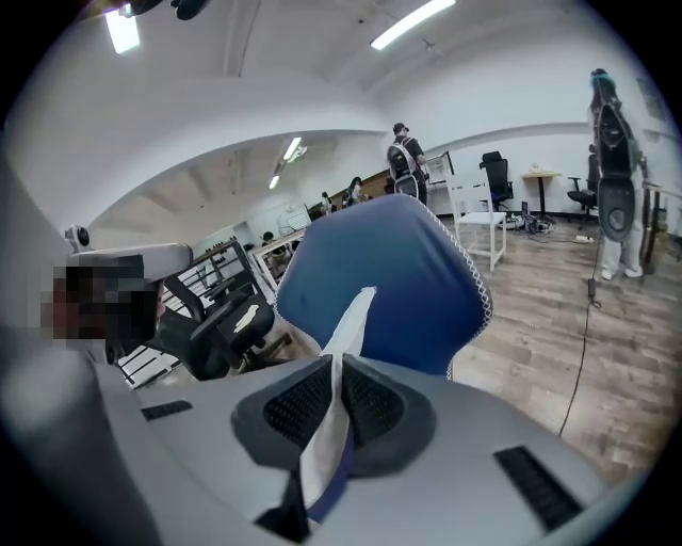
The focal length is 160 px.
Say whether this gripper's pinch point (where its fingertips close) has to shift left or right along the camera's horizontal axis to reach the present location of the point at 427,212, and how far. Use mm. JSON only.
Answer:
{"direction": "right", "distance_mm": 142}

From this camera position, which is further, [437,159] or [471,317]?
[437,159]

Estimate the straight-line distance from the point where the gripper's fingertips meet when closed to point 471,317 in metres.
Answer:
0.217

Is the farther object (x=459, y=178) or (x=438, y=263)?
(x=459, y=178)

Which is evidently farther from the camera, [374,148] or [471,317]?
[374,148]

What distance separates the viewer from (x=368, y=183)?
377.4 centimetres

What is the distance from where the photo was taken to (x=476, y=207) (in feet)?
7.200

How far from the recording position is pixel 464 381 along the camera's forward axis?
21.01 inches

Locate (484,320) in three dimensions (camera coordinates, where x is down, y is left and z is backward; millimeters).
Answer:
(64, -203, -180)

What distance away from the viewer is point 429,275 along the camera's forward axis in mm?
225

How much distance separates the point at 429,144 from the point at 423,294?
11.192ft

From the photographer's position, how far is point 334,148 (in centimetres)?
376.7

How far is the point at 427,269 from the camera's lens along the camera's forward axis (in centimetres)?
22.7

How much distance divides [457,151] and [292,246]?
10.859ft

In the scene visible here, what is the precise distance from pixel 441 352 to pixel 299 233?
1919mm

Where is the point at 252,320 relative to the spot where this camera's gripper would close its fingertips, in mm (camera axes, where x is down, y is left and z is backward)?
(177, 447, -636)

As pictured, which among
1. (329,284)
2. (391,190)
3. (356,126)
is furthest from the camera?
(391,190)

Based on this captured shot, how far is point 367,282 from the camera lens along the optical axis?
0.283 metres

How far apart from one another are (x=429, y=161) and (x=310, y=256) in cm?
312.7

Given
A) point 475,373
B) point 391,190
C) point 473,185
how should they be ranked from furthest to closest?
point 391,190
point 473,185
point 475,373

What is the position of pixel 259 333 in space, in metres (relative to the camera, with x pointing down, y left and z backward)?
(0.275, 0.388, -0.691)

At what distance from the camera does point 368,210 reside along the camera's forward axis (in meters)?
0.273

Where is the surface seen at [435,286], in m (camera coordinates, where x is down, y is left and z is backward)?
(0.017, -0.142, -0.223)

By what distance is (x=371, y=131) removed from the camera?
2312mm

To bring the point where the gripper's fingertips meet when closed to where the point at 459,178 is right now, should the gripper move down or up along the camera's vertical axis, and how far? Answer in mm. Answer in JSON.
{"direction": "up", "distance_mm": 779}

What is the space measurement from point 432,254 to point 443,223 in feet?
10.034

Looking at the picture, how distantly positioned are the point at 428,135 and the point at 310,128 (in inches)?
81.03
